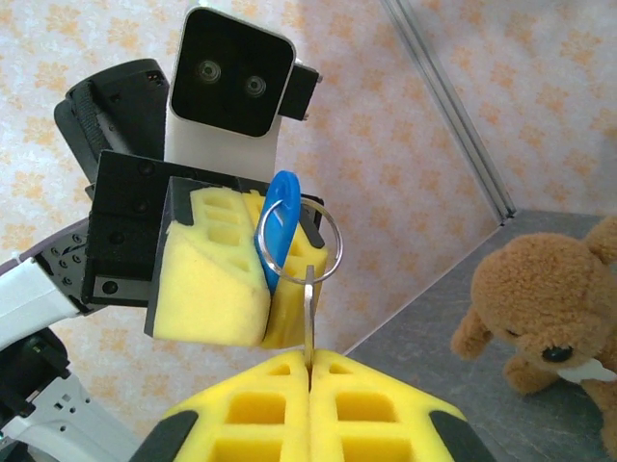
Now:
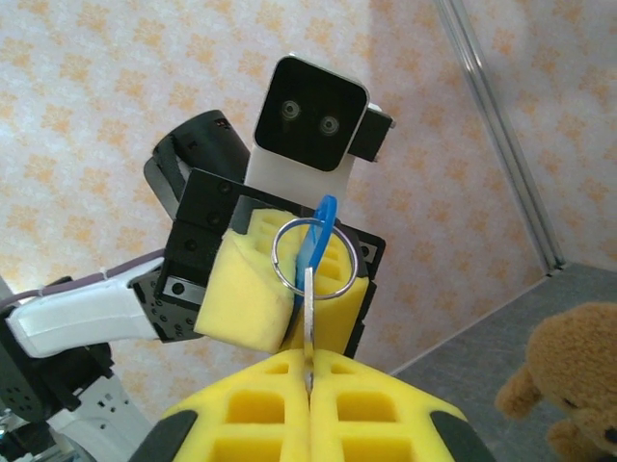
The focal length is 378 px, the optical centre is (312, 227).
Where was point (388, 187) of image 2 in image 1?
[337, 157]
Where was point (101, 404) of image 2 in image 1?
[59, 406]
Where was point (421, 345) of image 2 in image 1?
[390, 308]
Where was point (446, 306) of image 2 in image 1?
[409, 268]
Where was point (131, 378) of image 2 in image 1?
[100, 383]
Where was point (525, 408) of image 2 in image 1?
[478, 347]
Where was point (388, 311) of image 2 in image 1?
[353, 280]
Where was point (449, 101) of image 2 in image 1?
[387, 64]
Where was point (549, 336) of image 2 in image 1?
[487, 273]
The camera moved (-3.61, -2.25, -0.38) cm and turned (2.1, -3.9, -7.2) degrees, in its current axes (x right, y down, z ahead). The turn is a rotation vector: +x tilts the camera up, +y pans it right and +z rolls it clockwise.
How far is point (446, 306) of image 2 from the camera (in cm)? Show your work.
Same point in image 1: (409, 268)
Lens distortion: small
Corrected for the turn = (409, 268) rotated by (-2.1, 3.9, 7.2) degrees = (430, 297)
Parallax in x = 430 − 446 = -16 px
Pixels from centre = 430 − 312 = 118 px
Depth = (focal length × move right − pixels from centre × move ahead) ÷ parallax = (378 × (-3.61) − 118 × (-0.38)) ÷ (-16) = (-1364.58 − (-44.84)) ÷ (-16) = -1319.74 ÷ (-16) = 82.5 cm
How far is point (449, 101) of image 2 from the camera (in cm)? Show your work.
Same point in image 1: (387, 64)
Lens distortion: small
Corrected for the turn = (387, 64) rotated by (-2.1, 3.9, 7.2) degrees = (432, 90)
Parallax in x = 432 − 449 = -17 px
Pixels from centre = 432 − 312 = 120 px
Depth = (focal length × move right − pixels from centre × move ahead) ÷ parallax = (378 × (-3.61) − 120 × (-0.38)) ÷ (-17) = (-1364.58 − (-45.6)) ÷ (-17) = -1318.98 ÷ (-17) = 77.6 cm
